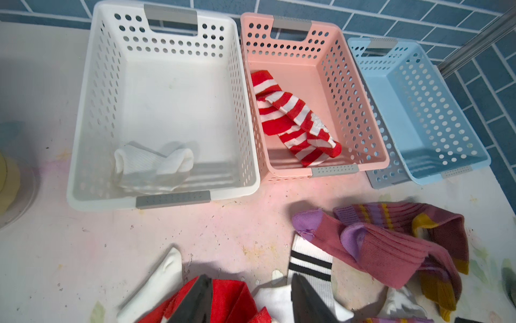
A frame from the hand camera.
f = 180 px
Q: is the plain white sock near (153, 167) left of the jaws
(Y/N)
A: Y
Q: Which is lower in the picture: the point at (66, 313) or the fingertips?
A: The point at (66, 313) is lower in the picture.
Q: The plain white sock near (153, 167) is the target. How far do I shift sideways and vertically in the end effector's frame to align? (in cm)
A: It's 15.1cm left and 3.0cm down.
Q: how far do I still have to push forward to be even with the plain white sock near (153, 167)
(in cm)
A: About 18.8cm along the axis.
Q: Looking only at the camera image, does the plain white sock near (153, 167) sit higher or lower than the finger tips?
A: In the camera image, the plain white sock near (153, 167) appears higher than the finger tips.
